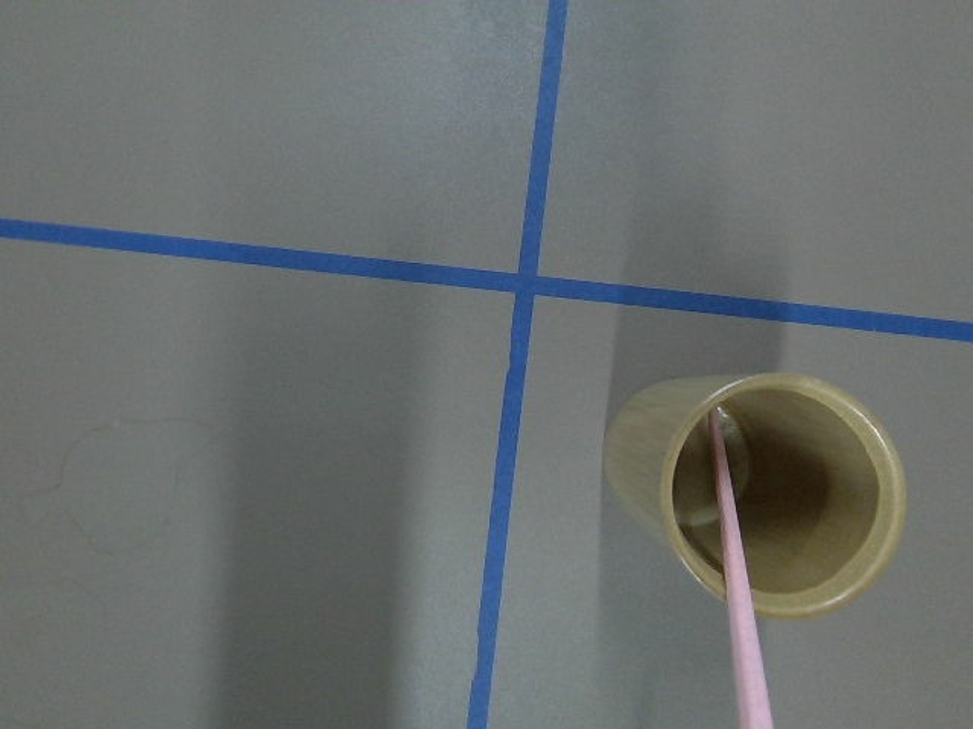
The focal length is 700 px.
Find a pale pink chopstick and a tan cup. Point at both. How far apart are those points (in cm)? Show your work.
Pale pink chopstick: at (748, 661), depth ≈ 18.7 cm
Tan cup: at (818, 482), depth ≈ 28.1 cm
Gap in the image plane ≈ 7.0 cm
Depth gap = 28.1 - 18.7 = 9.4 cm
Straight-line distance = √(gap in the image plane² + depth gap²) = √(7.0² + 9.4²) = 11.7 cm
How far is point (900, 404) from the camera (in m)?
0.36
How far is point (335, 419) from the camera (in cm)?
36.3
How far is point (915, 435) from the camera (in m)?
0.36
